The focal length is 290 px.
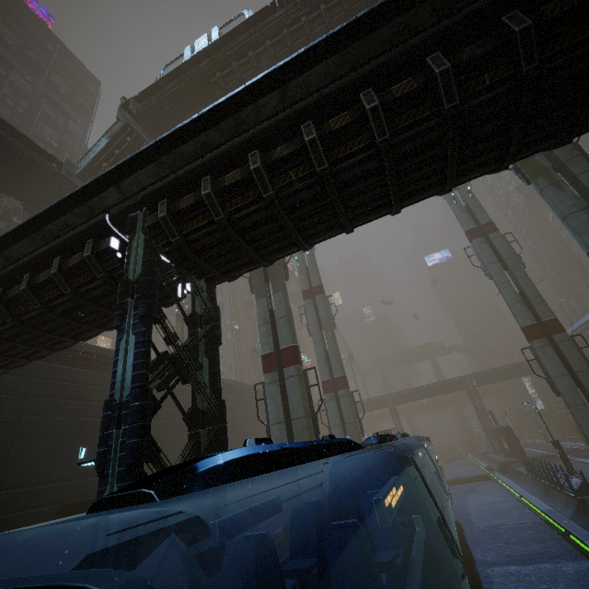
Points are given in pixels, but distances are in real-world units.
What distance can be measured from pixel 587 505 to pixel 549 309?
1163cm

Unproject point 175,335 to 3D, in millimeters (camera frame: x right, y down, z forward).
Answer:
(-3029, 1041, 7484)

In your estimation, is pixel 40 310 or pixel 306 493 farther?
pixel 306 493

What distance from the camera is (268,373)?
15.8 m

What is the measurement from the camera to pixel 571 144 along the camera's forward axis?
13844 millimetres

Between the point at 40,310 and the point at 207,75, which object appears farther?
the point at 207,75

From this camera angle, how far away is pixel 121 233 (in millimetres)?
8586

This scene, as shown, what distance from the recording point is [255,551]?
339cm

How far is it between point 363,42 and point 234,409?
31328mm

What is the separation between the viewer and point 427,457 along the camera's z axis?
2120 cm

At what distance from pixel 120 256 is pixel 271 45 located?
19193mm

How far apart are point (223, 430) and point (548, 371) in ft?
72.9

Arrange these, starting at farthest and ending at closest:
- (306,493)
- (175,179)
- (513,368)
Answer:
(513,368), (306,493), (175,179)

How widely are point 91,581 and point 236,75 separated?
25.0m

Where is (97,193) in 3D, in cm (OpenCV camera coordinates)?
(-538, -275, 802)

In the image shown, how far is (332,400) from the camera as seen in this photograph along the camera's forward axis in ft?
79.3

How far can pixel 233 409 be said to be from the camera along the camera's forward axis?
30891 mm

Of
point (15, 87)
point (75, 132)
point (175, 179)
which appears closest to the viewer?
point (175, 179)

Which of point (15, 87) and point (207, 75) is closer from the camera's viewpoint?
point (207, 75)

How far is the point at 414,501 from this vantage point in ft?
22.7

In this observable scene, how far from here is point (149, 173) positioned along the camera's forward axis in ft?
25.6

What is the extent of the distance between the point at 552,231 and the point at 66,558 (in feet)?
270

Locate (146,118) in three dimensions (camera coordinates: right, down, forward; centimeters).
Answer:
(-1125, -1343, 2244)
